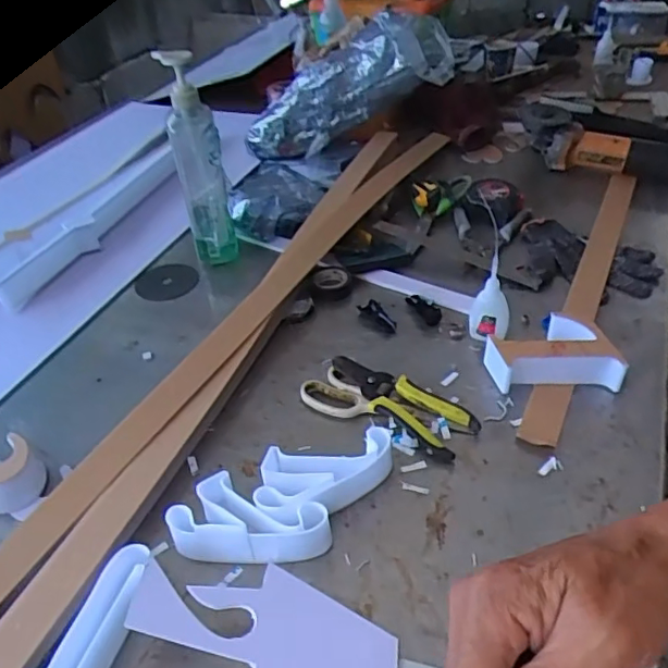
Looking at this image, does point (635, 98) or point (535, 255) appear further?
point (635, 98)

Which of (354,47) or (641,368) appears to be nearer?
(641,368)

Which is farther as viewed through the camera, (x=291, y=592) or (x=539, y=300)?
(x=539, y=300)

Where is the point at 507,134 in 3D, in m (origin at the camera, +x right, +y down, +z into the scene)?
(0.337, -0.387, 1.208)

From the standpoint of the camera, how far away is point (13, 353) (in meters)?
0.854

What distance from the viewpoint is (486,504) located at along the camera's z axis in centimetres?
57.2

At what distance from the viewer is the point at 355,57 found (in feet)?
3.431

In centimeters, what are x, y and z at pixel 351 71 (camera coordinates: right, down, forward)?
(3.1, -44.7, 106.0)

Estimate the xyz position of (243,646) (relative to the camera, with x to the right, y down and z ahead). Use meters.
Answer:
(-0.067, 0.230, 0.459)

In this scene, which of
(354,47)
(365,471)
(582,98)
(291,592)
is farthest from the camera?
(582,98)

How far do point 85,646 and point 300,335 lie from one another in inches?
16.36

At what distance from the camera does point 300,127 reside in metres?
1.118

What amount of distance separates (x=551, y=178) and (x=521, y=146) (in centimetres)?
15.1

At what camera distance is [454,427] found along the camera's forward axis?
64.1 cm

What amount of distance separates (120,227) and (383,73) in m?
0.495

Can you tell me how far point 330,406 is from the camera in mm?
670

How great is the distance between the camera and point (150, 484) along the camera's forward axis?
23.69 inches

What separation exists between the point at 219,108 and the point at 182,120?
62.7 centimetres

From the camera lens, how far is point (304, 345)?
2.502 ft

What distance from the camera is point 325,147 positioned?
110.5 centimetres

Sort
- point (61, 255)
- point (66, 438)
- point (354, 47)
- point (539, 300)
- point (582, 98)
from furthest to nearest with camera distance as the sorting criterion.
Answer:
point (582, 98) > point (354, 47) > point (61, 255) > point (539, 300) > point (66, 438)

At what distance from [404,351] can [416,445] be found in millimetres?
150

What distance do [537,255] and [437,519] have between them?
0.452 metres
